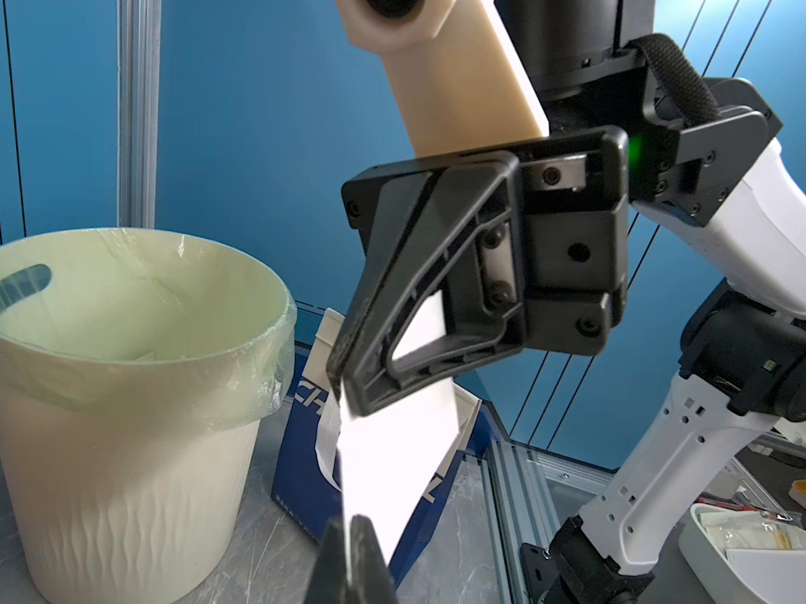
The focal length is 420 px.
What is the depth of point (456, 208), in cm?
12.8
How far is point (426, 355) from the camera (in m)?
0.131
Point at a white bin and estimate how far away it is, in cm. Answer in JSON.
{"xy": [119, 336], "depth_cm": 51.5}
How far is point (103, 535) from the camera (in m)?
0.351
